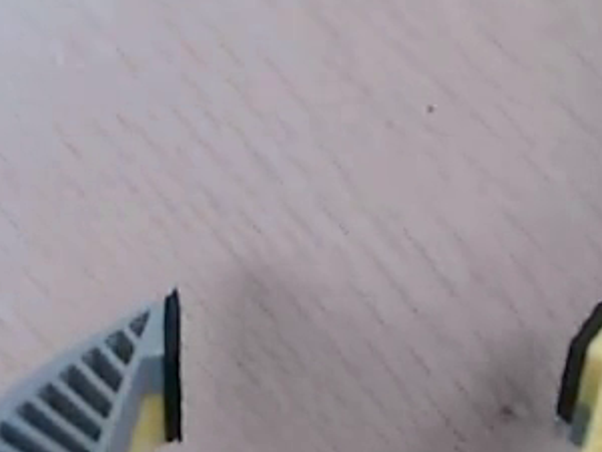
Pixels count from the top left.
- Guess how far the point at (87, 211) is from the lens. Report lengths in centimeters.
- about 13.1 centimeters
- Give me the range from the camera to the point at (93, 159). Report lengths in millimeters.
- about 129 millimeters
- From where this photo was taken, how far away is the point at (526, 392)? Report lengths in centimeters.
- about 14.3 centimeters
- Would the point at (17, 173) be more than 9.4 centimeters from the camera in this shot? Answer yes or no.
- yes
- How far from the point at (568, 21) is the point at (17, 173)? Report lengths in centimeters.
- about 8.0 centimeters
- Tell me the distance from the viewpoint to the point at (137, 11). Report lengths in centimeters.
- about 12.3 centimeters
